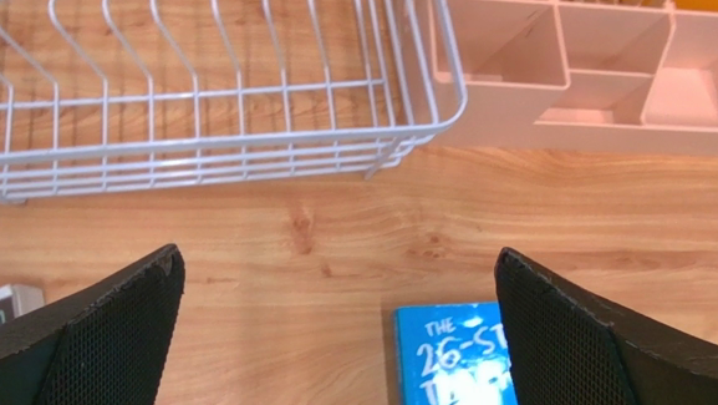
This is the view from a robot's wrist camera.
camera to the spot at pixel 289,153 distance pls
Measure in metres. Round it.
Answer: 0.32 m.
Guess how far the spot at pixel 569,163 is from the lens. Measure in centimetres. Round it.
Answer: Around 41 cm.
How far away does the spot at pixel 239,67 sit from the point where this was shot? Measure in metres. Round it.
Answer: About 0.39 m.
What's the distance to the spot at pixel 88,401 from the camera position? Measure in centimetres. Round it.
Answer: Close to 9 cm.
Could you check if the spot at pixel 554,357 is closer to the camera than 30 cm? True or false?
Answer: true
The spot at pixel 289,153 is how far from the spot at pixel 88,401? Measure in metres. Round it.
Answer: The distance is about 0.24 m.
